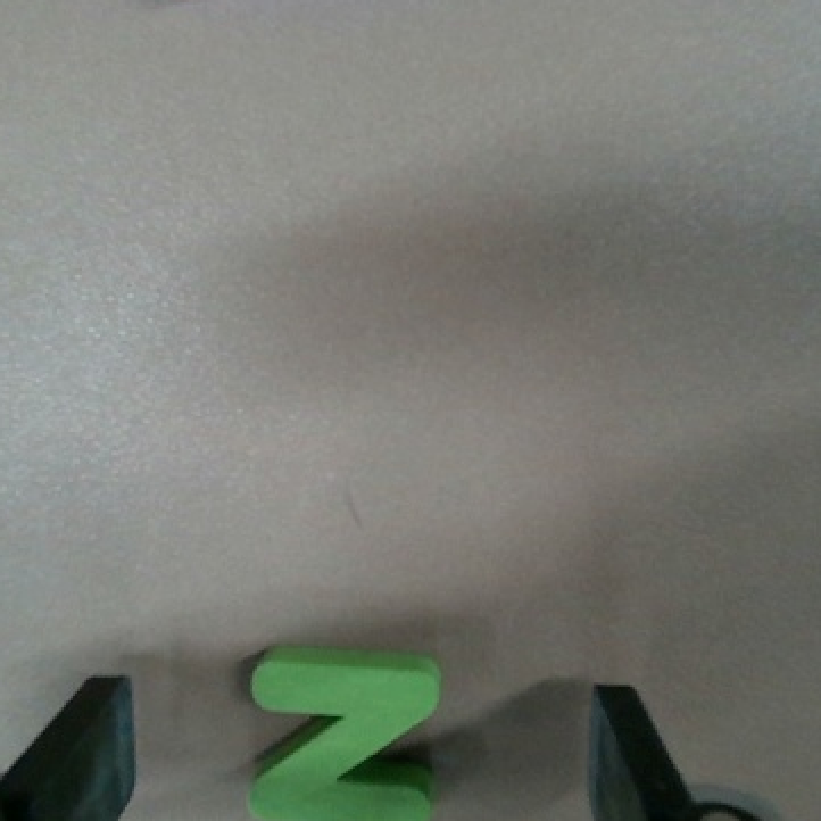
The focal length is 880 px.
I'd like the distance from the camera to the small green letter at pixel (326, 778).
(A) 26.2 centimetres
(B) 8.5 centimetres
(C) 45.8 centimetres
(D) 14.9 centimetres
D
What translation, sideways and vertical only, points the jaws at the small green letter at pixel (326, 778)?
left by 0.5 centimetres / down by 0.1 centimetres
